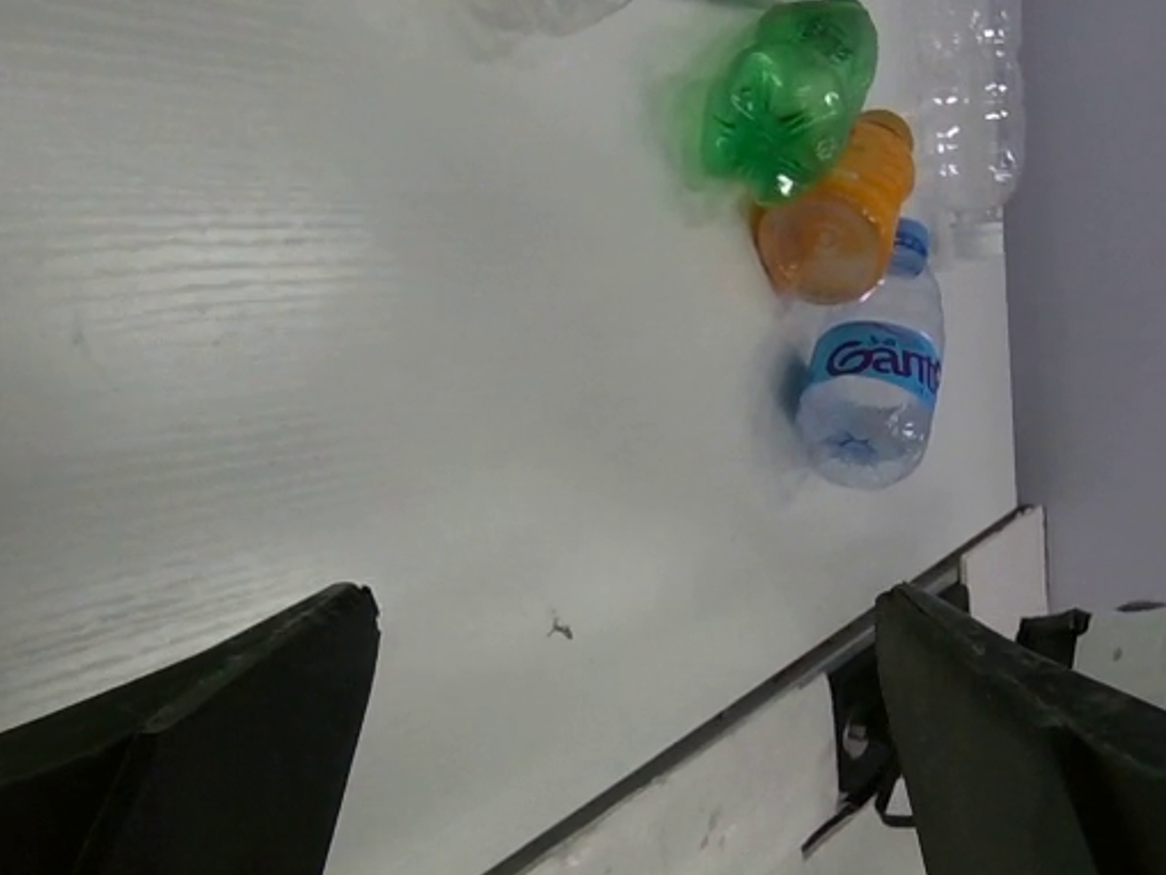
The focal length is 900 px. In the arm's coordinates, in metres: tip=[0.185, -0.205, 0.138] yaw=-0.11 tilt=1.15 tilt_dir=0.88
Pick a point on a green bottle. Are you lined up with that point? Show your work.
Green bottle: pixel (784, 106)
Spot straight below the gripper: (239, 555)
Error right in the image ≈ 0.189 m
Error up in the image ≈ 0.163 m
Image right, in the arm's axes = (cos(yaw), sin(yaw)) = (cos(-0.11), sin(-0.11)) = (0.994, -0.110)
Image up, in the arm's axes = (-sin(yaw), cos(yaw)) = (0.110, 0.994)
Move = error right × image right + error up × image up = 0.189 × (0.994, -0.110) + 0.163 × (0.110, 0.994) = (0.206, 0.141) m
Target = tip + move = (0.185, -0.205) + (0.206, 0.141) = (0.391, -0.064) m
Distance to move = √(0.206² + 0.141²) = 0.250 m
Lined up (within 0.02 m)? 0.250 ≥ 0.02, so no
